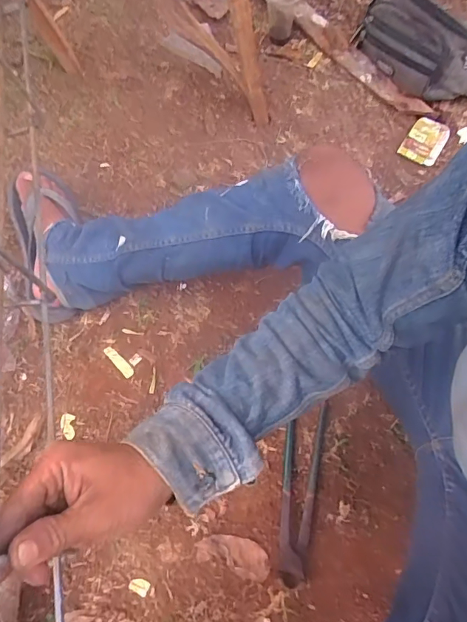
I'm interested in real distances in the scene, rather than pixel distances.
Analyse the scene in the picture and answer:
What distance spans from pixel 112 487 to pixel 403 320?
0.240m

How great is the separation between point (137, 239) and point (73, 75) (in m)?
0.508

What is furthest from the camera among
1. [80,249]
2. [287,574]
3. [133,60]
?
[133,60]

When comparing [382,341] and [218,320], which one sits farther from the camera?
[218,320]

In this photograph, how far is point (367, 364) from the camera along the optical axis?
0.384 m

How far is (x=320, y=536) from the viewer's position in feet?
1.983

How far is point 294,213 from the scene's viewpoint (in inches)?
21.91

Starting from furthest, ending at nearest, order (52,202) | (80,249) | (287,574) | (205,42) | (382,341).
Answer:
1. (205,42)
2. (52,202)
3. (80,249)
4. (287,574)
5. (382,341)

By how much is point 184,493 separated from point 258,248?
35.5cm

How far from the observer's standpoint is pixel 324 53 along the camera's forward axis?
0.938 metres

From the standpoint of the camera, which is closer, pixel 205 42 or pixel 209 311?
pixel 209 311

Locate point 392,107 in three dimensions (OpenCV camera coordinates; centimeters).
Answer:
(30.5, -39.0, 88.0)

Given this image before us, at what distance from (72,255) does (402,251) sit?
0.464 m

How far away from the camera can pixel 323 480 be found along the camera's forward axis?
630 mm

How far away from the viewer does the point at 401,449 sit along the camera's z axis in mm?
655

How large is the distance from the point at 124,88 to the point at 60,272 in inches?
18.32

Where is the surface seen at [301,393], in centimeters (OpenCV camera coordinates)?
(5.5, 6.6, 36.7)

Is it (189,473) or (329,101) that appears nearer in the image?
(189,473)

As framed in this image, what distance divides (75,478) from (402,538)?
0.492 meters

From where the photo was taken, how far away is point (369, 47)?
887 mm

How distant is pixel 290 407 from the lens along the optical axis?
1.198ft

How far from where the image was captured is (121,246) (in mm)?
626

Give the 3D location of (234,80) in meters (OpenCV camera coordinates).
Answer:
(0.002, -0.445, 0.887)
